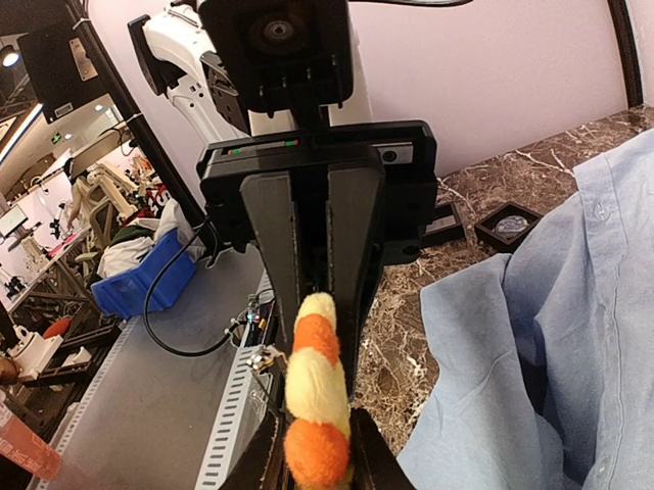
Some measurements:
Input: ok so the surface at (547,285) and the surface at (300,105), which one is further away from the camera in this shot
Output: The surface at (547,285).
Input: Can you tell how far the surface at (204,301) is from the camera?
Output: 617 mm.
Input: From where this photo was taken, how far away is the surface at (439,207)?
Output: 503 mm.
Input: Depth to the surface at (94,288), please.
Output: 674 mm.
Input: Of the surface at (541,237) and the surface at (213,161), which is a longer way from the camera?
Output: The surface at (541,237).
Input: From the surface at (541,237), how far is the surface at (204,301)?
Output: 554 mm.
